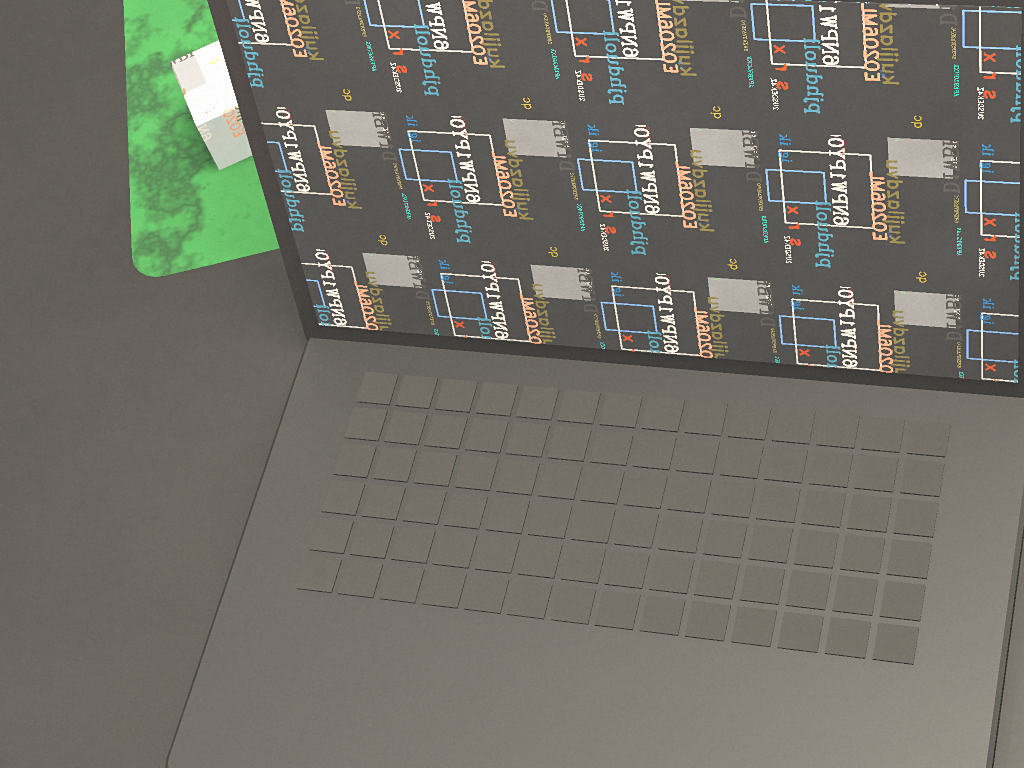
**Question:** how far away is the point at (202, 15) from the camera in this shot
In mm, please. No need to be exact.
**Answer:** 1148 millimeters

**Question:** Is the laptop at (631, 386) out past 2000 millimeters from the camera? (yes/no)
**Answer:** no

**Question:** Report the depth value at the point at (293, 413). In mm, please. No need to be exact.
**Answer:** 979 millimeters

